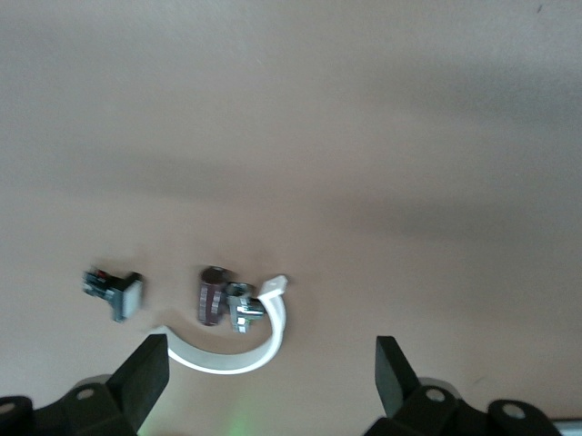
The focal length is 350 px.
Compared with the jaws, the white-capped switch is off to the left.
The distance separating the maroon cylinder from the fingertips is twenty-two centimetres.
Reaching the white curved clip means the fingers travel six centimetres to the left, fourteen centimetres down and twenty-six centimetres forward.
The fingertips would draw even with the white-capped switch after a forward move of twenty-one centimetres.
